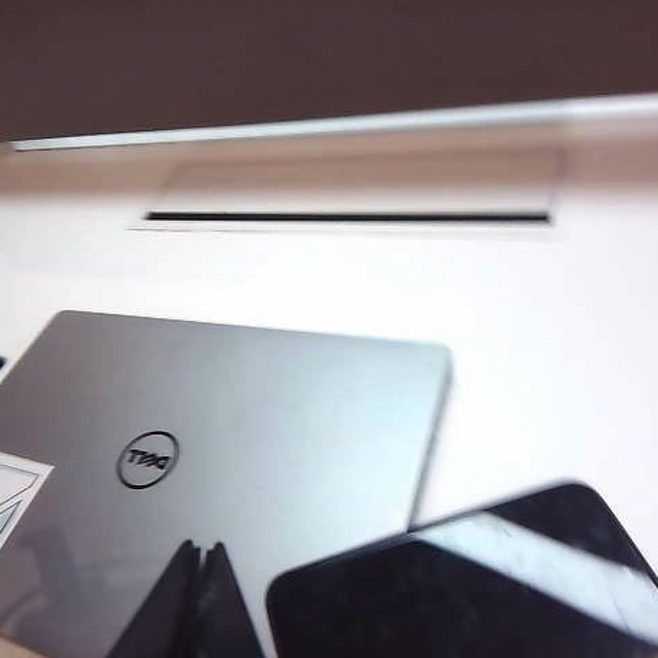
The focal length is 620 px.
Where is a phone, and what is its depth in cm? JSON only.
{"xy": [476, 591], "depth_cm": 27.1}
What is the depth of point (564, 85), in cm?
50.0
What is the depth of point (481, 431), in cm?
35.0
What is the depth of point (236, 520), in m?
0.335
